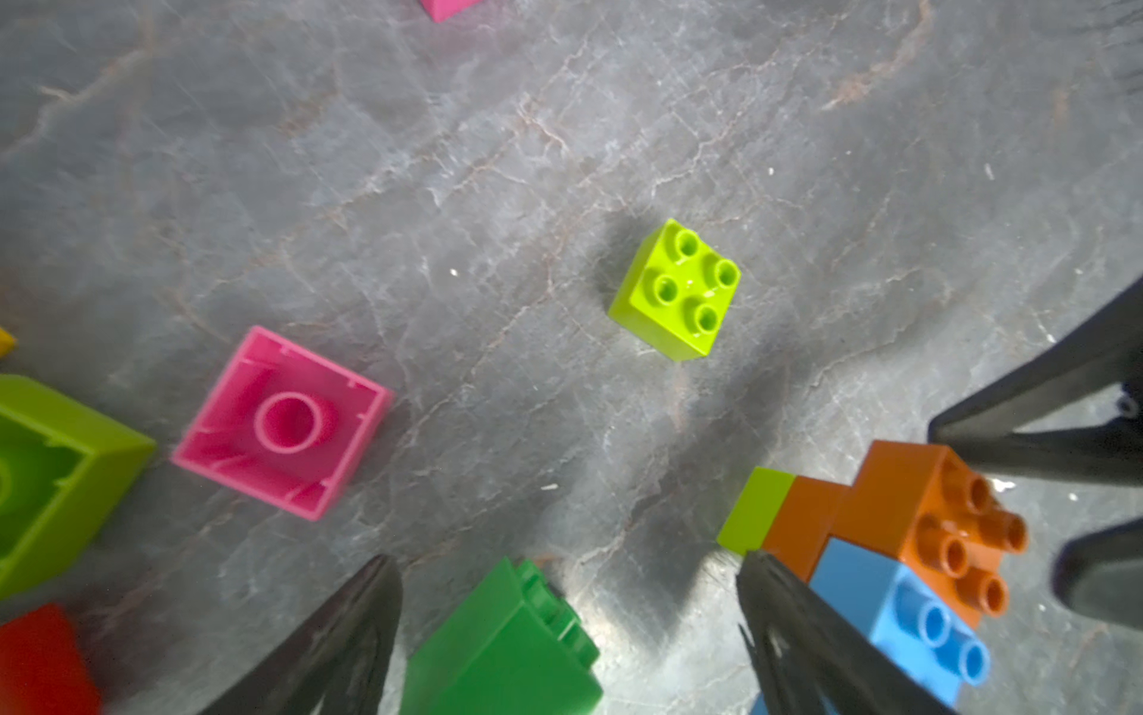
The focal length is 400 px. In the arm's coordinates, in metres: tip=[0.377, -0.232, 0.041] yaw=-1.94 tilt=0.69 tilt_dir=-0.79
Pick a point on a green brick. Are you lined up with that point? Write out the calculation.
Green brick: at (507, 643)
Going straight down, the gripper lands at: (533, 545)
Error right in the image: about -0.014 m
Error up in the image: about -0.012 m
Image right, in the arm's axes = (cos(yaw), sin(yaw)) = (cos(-1.94), sin(-1.94)) = (-0.361, -0.933)
Image up, in the arm's axes = (-sin(yaw), cos(yaw)) = (0.933, -0.361)
Move = error right * image right + error up * image up = -0.014 * (-0.361, -0.933) + (-0.012) * (0.933, -0.361) = (-0.006, 0.017) m
New position = tip + move = (0.377, -0.232) + (-0.006, 0.017) = (0.371, -0.215) m
Length of the move = sqrt((-0.006)^2 + 0.017^2) = 0.018 m
Lined up (within 0.02 m)? 0.018 < 0.02, so yes
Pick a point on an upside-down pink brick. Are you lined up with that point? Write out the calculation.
Upside-down pink brick: at (284, 421)
Going straight down, the gripper lands at: (533, 545)
Error right in the image: about -0.067 m
Error up in the image: about 0.037 m
Image right, in the arm's axes = (cos(yaw), sin(yaw)) = (cos(-1.94), sin(-1.94)) = (-0.361, -0.933)
Image up, in the arm's axes = (-sin(yaw), cos(yaw)) = (0.933, -0.361)
Move = error right * image right + error up * image up = -0.067 * (-0.361, -0.933) + 0.037 * (0.933, -0.361) = (0.059, 0.049) m
New position = tip + move = (0.377, -0.232) + (0.059, 0.049) = (0.436, -0.183) m
Length of the move = sqrt(0.059^2 + 0.049^2) = 0.077 m
Lined up (within 0.02 m)? 0.077 >= 0.02, so no
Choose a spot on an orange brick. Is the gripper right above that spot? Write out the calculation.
Orange brick: at (916, 514)
Going straight down, the gripper lands at: (533, 545)
Error right in the image: about 0.082 m
Error up in the image: about 0.015 m
Image right, in the arm's axes = (cos(yaw), sin(yaw)) = (cos(-1.94), sin(-1.94)) = (-0.361, -0.933)
Image up, in the arm's axes = (-sin(yaw), cos(yaw)) = (0.933, -0.361)
Move = error right * image right + error up * image up = 0.082 * (-0.361, -0.933) + 0.015 * (0.933, -0.361) = (-0.016, -0.082) m
New position = tip + move = (0.377, -0.232) + (-0.016, -0.082) = (0.361, -0.314) m
Length of the move = sqrt((-0.016)^2 + (-0.082)^2) = 0.084 m
Lined up (within 0.02 m)? 0.084 >= 0.02, so no
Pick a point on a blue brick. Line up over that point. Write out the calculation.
Blue brick: at (896, 607)
Going straight down, the gripper lands at: (533, 545)
Error right in the image: about 0.071 m
Error up in the image: about -0.005 m
Image right, in the arm's axes = (cos(yaw), sin(yaw)) = (cos(-1.94), sin(-1.94)) = (-0.361, -0.933)
Image up, in the arm's axes = (-sin(yaw), cos(yaw)) = (0.933, -0.361)
Move = error right * image right + error up * image up = 0.071 * (-0.361, -0.933) + (-0.005) * (0.933, -0.361) = (-0.030, -0.064) m
New position = tip + move = (0.377, -0.232) + (-0.030, -0.064) = (0.347, -0.296) m
Length of the move = sqrt((-0.030)^2 + (-0.064)^2) = 0.071 m
Lined up already (within 0.02 m)? 0.071 >= 0.02, so no
